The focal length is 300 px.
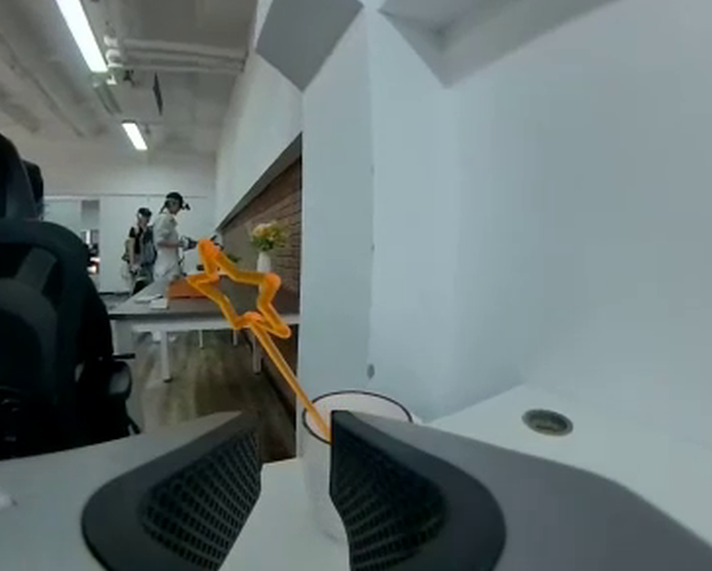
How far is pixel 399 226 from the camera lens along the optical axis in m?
0.53

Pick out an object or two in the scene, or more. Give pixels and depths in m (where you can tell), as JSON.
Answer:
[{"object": "star", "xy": [234, 285]}, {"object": "cup", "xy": [318, 475], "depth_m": 0.182}]

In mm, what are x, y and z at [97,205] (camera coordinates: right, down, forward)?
(-4327, -1349, 3706)

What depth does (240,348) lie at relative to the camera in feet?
8.60

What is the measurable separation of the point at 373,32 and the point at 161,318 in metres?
1.03

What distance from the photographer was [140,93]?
7.760 ft

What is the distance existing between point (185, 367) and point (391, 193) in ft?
7.49

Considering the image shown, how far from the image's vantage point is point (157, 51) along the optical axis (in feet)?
5.90

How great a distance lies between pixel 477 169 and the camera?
526 mm

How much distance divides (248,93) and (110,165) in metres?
3.70

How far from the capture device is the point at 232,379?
199.2 cm

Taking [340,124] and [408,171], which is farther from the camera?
[340,124]

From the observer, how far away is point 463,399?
1.880 feet

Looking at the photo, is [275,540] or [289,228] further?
[289,228]

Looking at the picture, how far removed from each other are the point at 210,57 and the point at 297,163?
1906 millimetres

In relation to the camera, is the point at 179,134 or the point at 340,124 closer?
the point at 340,124

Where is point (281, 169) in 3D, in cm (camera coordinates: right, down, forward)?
(-38.5, -62.3, 147.4)

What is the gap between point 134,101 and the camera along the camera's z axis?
2.50 metres
